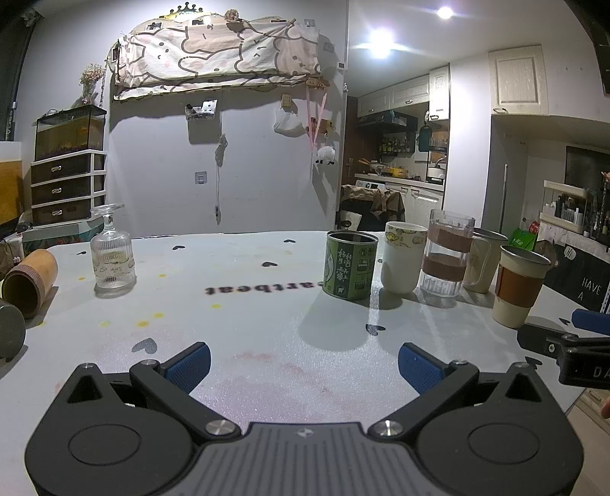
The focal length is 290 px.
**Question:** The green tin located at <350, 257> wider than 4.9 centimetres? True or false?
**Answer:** True

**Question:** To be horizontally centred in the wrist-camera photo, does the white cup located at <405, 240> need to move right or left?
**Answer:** left

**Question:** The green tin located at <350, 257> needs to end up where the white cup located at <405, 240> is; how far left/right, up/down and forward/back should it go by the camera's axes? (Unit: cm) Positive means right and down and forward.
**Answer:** +7.9, -2.5, +0.7

